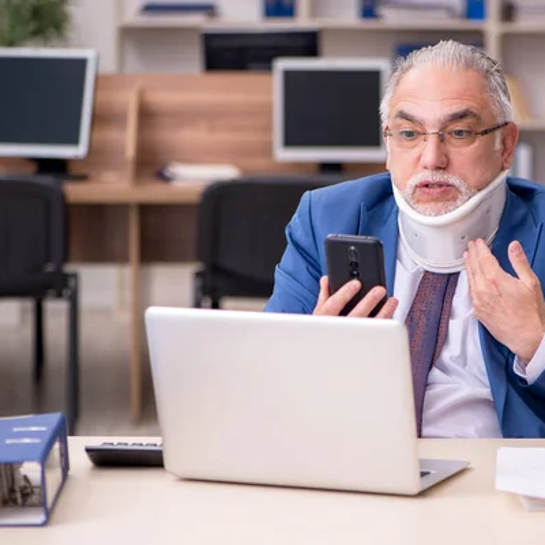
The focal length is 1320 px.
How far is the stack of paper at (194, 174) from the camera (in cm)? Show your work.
Opposite edges: (157, 172), (241, 174)
Physical size ≈ 28.1 cm
Apparent size = √((241 - 157)² + (174 - 172)²) = 84 px
Depth = focal length · physical size / apparent size = 1320 · 28.1 / 84 = 441.6 cm
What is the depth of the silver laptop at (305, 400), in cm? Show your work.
Opposite edges: (163, 444), (468, 462)
Physical size ≈ 31.3 cm
Apparent size = √((468 - 163)² + (462 - 444)²) = 306 px
Depth = focal length · physical size / apparent size = 1320 · 31.3 / 306 = 135.0 cm
